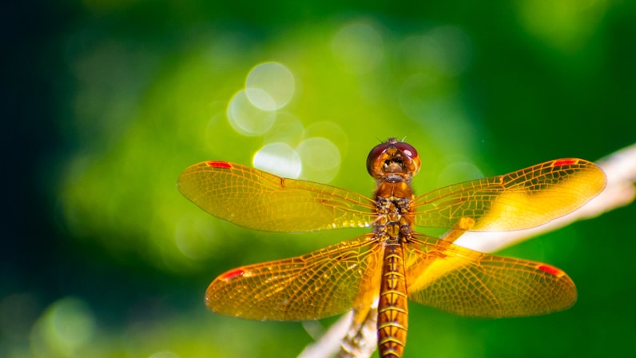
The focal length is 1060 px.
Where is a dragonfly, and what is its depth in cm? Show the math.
Location: (392, 243)
Edge pixels: (188, 198), (603, 185)
Apparent span = √((603 - 188)² + (198 - 185)²) = 415 px
Actual span ≈ 3.7 cm
Distance = focal length · actual span / apparent span = 1060 · 3.7 / 415 = 9.5 cm
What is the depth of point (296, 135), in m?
0.14
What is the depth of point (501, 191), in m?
0.10
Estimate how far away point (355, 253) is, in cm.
9.7
